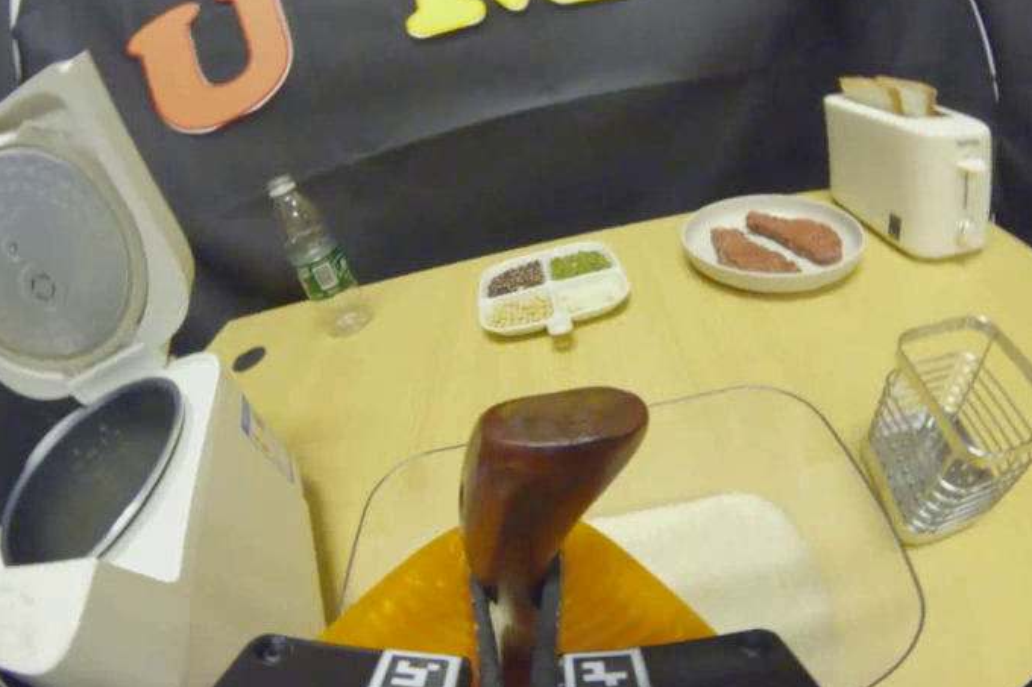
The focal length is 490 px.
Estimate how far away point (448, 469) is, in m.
0.356
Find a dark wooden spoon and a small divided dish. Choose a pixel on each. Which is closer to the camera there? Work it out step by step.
Dark wooden spoon: at (556, 464), depth: about 7.9 cm
Small divided dish: at (548, 301), depth: about 50.4 cm
Compare the depths: 7.9 < 50.4
Answer: dark wooden spoon
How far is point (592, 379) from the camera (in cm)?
39.8
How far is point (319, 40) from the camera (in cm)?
56.7
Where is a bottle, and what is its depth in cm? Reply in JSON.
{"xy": [313, 252], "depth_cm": 52.5}
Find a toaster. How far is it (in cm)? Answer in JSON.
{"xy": [906, 161], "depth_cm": 32.6}
